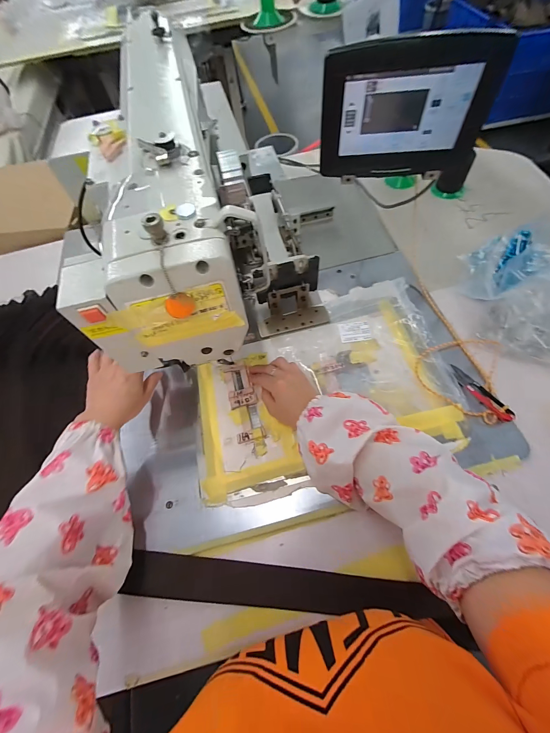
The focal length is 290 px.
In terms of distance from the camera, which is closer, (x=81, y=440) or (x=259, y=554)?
(x=81, y=440)

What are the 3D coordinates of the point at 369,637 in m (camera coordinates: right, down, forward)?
(0.072, 0.205, 0.218)

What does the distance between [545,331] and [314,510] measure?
1.372 feet

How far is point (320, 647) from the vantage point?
0.735 feet

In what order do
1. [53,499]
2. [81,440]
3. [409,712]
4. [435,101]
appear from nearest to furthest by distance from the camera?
[409,712] < [53,499] < [81,440] < [435,101]

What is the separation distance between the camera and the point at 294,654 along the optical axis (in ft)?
0.739

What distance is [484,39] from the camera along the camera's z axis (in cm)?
31.0

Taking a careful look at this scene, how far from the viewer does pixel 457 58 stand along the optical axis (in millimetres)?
322

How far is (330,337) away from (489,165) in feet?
1.907

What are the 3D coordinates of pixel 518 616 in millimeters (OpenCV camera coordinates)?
(171, 176, 203)

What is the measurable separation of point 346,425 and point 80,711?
31.8cm

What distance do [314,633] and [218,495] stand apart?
19.2cm

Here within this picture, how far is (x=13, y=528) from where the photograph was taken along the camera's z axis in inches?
10.18

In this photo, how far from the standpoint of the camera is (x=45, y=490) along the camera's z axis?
27.5cm

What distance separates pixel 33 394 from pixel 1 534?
0.791ft

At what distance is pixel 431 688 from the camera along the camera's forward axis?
190mm

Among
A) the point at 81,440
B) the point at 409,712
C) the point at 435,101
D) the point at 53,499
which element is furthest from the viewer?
the point at 435,101

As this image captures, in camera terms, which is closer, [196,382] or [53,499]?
[53,499]

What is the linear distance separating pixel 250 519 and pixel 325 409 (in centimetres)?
17.6

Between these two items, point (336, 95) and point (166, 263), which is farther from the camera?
point (336, 95)

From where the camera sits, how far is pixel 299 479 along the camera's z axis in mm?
392

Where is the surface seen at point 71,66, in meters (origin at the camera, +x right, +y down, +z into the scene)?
(-1.095, -1.615, 1.551)

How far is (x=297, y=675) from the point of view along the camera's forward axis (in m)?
0.211
